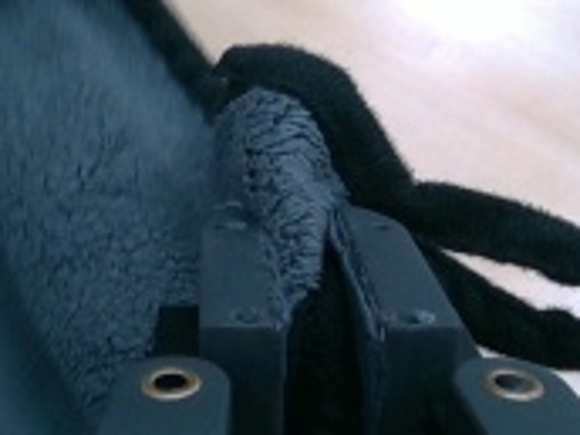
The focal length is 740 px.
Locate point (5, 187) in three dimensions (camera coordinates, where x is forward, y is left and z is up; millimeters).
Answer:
(157, 63, 7)

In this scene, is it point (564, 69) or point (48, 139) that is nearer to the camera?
point (48, 139)

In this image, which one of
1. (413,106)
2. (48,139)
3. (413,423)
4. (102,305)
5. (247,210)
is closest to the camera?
(413,423)

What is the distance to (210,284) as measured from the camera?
83 millimetres

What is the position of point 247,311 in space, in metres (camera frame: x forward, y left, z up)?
(0.077, 0.005, -0.010)

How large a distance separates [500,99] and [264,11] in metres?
0.082

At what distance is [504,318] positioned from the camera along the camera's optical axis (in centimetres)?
10.3

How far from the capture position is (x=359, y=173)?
0.375ft

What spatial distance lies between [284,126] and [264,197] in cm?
1.6

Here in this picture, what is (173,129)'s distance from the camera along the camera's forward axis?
0.159 metres

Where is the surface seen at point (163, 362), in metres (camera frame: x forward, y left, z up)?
(0.072, 0.013, -0.014)

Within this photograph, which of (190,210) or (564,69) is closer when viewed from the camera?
(190,210)

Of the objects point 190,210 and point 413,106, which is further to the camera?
point 413,106

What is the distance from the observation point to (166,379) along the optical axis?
71 mm

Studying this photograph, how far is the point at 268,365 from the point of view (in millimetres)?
76

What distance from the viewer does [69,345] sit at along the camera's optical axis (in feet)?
0.420

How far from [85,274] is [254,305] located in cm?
6.6

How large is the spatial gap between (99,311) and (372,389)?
6.5 cm

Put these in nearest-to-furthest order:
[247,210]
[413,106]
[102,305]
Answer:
1. [247,210]
2. [102,305]
3. [413,106]

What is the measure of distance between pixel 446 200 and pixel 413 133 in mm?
108

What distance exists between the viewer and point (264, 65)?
0.403 feet

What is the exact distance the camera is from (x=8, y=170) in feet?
0.519

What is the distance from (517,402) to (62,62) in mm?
136
